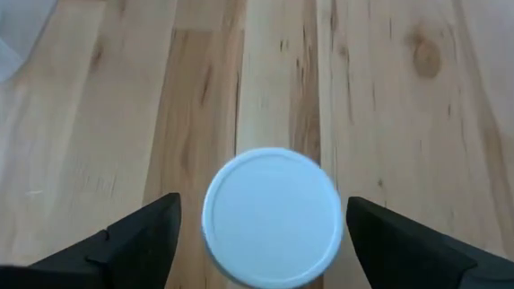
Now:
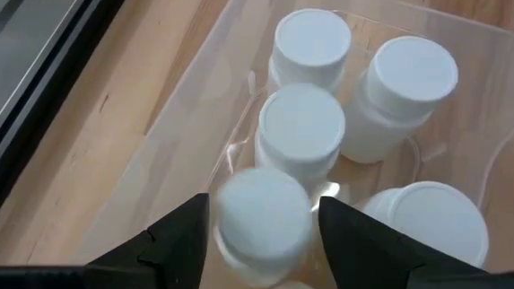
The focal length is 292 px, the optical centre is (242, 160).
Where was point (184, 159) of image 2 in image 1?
out of view
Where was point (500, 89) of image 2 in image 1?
out of view
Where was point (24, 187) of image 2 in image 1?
out of view
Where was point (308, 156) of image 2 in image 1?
out of view
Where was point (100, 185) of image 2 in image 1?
out of view
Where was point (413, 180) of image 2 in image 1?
out of view
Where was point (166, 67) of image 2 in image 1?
out of view
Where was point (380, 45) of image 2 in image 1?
out of view
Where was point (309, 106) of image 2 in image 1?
out of view
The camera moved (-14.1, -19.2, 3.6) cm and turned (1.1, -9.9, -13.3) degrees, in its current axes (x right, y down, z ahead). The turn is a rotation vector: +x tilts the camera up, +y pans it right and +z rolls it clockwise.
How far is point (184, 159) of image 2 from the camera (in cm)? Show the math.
Same point in image 1: out of view, so can't triangulate
Depth: about 20.5 cm
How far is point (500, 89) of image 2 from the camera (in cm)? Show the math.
Same point in image 1: out of view, so can't triangulate
Depth: about 20.8 cm
